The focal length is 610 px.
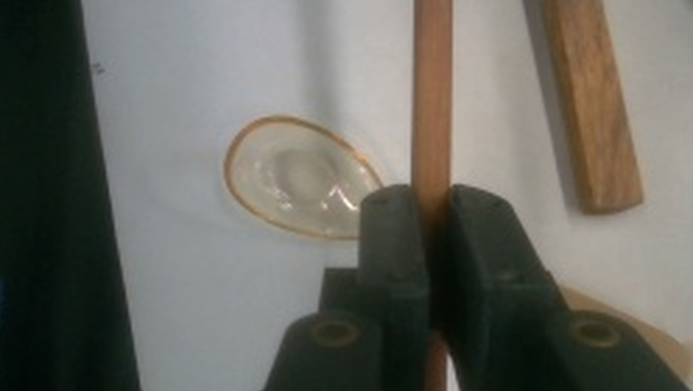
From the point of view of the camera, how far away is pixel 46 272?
0.618 ft

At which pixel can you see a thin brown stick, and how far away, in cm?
[431, 26], 8.3 cm

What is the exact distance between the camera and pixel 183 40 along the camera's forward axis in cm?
15.9

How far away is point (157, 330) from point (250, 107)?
0.06 meters

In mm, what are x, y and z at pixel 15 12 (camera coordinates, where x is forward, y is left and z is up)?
(182, 97, 54)

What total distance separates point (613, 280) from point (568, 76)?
0.06 m

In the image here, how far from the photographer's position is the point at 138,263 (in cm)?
15.9

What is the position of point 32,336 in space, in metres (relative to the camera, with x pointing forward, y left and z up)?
(0.188, 0.095, -0.043)

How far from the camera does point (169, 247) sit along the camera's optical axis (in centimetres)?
15.9

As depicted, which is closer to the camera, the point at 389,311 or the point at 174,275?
the point at 389,311

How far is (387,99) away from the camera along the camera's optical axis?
160mm

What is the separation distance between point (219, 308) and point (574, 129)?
102 mm

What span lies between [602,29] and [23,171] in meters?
0.17

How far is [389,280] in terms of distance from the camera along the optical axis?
7.2cm

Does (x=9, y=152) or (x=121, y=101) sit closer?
(x=121, y=101)

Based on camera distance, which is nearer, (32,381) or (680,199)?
(680,199)

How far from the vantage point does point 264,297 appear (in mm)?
160

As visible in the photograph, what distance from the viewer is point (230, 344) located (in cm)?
16.0
